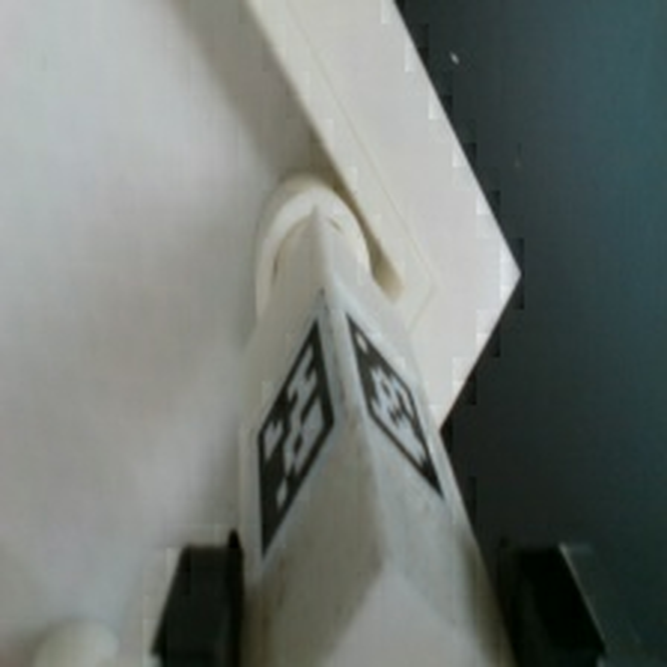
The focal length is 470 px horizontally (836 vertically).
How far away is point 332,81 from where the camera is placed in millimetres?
122

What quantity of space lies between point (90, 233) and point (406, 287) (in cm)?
9.3

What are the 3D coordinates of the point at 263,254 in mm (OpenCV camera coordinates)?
(-21, -12, 131)

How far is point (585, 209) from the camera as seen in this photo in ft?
0.578

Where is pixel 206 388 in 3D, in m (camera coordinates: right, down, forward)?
(-0.043, 0.011, 0.153)

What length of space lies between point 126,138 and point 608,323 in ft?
0.582

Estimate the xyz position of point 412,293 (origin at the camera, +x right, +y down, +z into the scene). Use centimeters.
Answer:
(2.1, -0.6, 13.6)

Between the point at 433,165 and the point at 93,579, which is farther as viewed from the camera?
the point at 93,579

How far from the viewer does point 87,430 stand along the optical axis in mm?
148

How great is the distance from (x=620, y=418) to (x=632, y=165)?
0.058 metres

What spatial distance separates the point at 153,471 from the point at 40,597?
0.043 m

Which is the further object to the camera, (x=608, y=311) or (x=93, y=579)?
(x=608, y=311)

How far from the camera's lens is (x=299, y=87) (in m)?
0.121

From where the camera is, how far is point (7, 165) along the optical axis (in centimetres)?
13.2

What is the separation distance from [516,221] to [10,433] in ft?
0.563

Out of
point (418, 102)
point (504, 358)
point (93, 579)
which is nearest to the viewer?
point (418, 102)

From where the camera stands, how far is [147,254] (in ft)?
0.471

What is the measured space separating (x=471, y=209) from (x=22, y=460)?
5.62 inches

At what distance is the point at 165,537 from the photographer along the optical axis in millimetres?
158

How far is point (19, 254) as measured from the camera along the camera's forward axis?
13.7 centimetres

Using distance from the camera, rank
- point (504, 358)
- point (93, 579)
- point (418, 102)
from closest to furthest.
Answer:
point (418, 102) < point (93, 579) < point (504, 358)

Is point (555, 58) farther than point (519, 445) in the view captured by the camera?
No

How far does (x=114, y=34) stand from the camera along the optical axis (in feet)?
0.436
